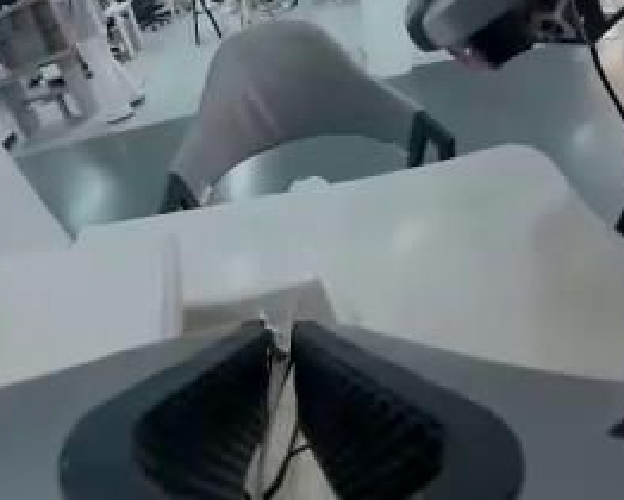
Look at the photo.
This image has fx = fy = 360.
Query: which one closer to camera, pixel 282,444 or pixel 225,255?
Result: pixel 282,444
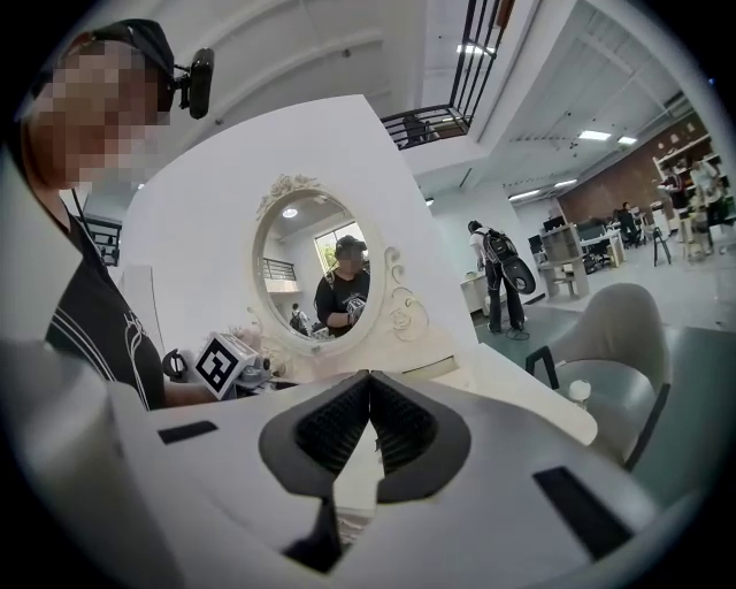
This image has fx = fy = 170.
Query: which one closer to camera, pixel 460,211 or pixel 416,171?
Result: pixel 416,171
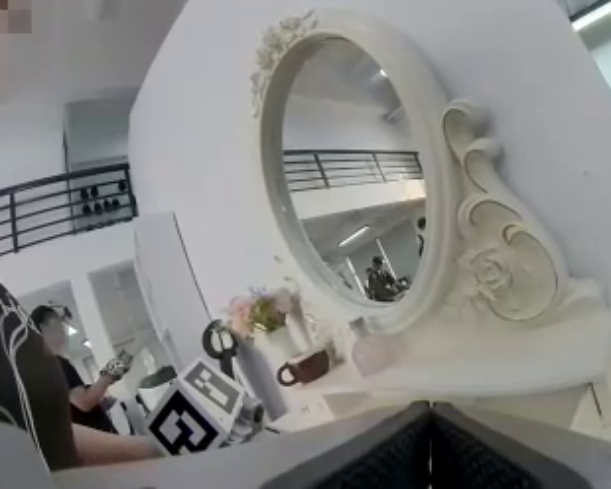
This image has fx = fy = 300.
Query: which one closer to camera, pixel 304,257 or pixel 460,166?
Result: pixel 460,166
